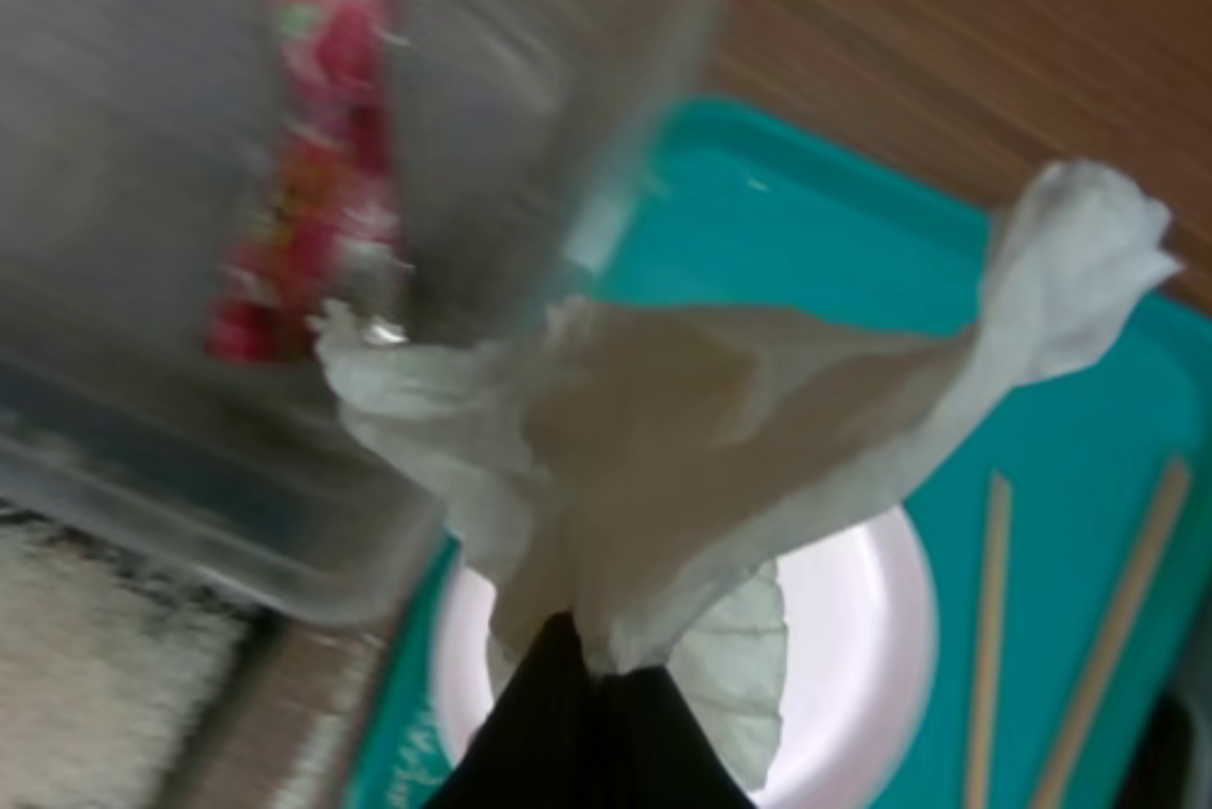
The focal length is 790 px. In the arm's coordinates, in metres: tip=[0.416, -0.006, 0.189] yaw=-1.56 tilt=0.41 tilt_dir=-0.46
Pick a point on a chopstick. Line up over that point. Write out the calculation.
Chopstick: at (1162, 516)
Spot straight below the gripper: (488, 416)
Error right in the image ≈ 0.285 m
Error up in the image ≈ -0.046 m
Image right, in the arm's axes = (cos(yaw), sin(yaw)) = (cos(-1.56), sin(-1.56)) = (0.011, -1.000)
Image up, in the arm's axes = (-sin(yaw), cos(yaw)) = (1.000, 0.011)
Move = error right × image right + error up × image up = 0.285 × (0.011, -1.000) + (-0.046) × (1.000, 0.011) = (-0.043, -0.286) m
Goal = tip + move = (0.416, -0.006) + (-0.043, -0.286) = (0.373, -0.292) m
Length of the move = √((-0.043)² + (-0.286)²) = 0.289 m
Already lined up (within 0.02 m)? 0.289 ≥ 0.02, so no
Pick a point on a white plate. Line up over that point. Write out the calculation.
White plate: at (861, 576)
Spot straight below the gripper: (488, 416)
Error right in the image ≈ 0.143 m
Error up in the image ≈ -0.064 m
Image right, in the arm's axes = (cos(yaw), sin(yaw)) = (cos(-1.56), sin(-1.56)) = (0.011, -1.000)
Image up, in the arm's axes = (-sin(yaw), cos(yaw)) = (1.000, 0.011)
Move = error right × image right + error up × image up = 0.143 × (0.011, -1.000) + (-0.064) × (1.000, 0.011) = (-0.062, -0.144) m
Goal = tip + move = (0.416, -0.006) + (-0.062, -0.144) = (0.354, -0.150) m
Length of the move = √((-0.062)² + (-0.144)²) = 0.157 m
Already lined up (within 0.02 m)? 0.157 ≥ 0.02, so no
